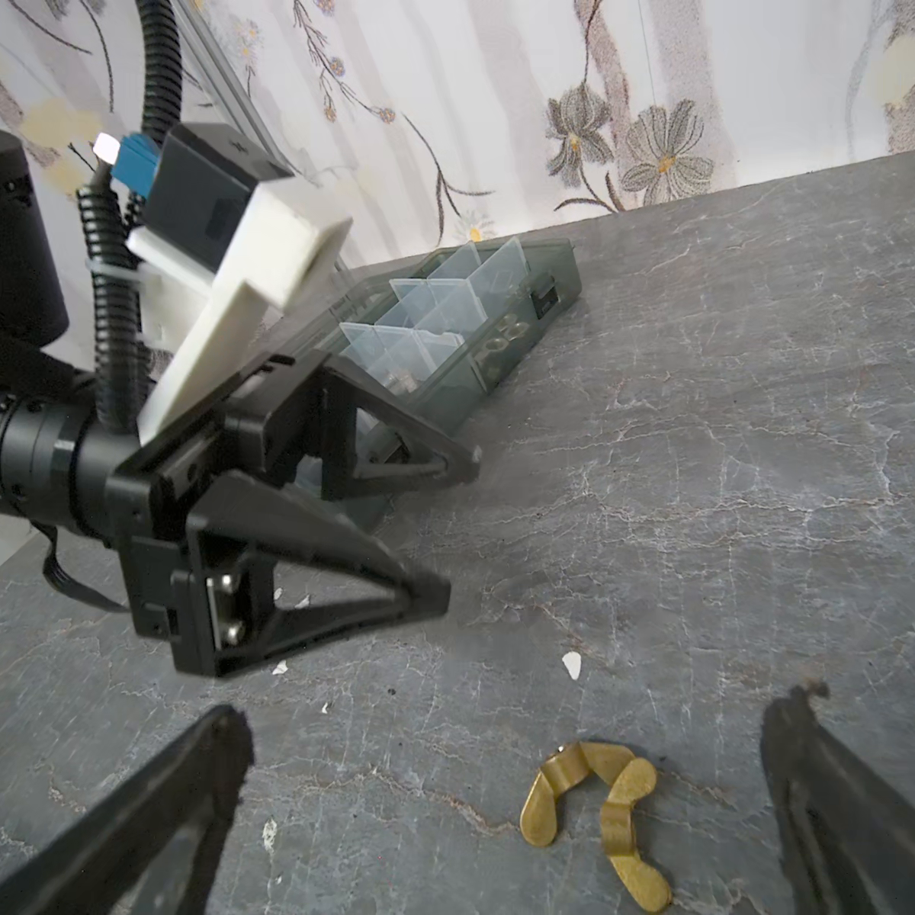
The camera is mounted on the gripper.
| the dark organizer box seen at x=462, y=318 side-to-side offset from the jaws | Left by 3 cm |
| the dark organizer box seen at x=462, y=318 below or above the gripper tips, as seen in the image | Above |
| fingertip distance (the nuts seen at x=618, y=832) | 12 cm |
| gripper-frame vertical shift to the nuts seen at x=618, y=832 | Down by 10 cm |
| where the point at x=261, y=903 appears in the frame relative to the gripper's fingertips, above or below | Below |
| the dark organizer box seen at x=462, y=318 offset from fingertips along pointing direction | 38 cm |
